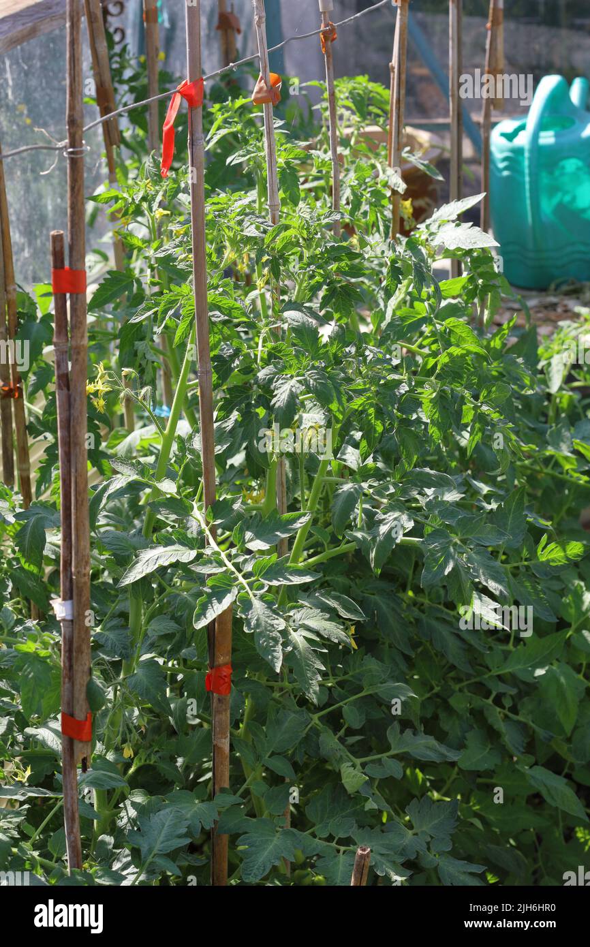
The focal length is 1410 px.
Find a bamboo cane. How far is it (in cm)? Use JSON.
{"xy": [65, 552], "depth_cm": 148.1}
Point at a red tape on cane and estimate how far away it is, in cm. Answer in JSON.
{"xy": [172, 114], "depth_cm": 163.1}
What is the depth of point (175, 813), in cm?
160.1
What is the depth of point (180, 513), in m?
1.63
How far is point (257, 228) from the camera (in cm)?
170.7
